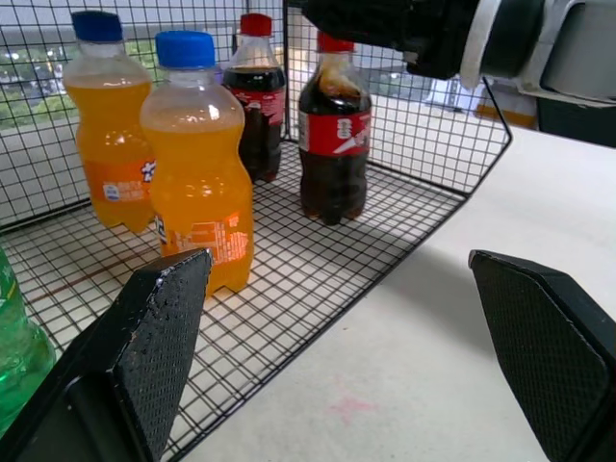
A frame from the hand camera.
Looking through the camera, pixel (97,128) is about 276 mm away.
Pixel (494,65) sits 203 mm from the camera.
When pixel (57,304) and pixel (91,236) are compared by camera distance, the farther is pixel (91,236).
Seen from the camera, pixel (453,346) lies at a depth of 233 mm.
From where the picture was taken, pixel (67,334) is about 231 mm away.
